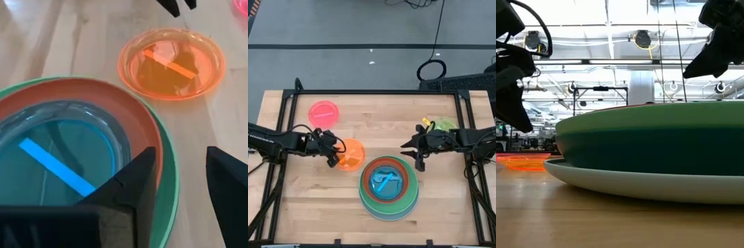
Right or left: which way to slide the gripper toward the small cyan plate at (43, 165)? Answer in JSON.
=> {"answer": "left"}
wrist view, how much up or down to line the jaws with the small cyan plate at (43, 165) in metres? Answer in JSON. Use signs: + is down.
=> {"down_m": 0.074}
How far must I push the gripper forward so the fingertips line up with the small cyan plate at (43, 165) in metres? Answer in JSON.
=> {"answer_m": 0.109}
